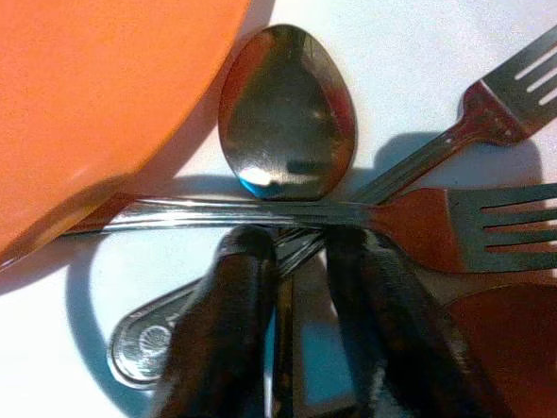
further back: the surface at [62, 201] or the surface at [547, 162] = The surface at [547, 162]
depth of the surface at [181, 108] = 9.0 centimeters
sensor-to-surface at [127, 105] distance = 9.3 centimeters
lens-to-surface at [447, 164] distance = 11.2 centimeters
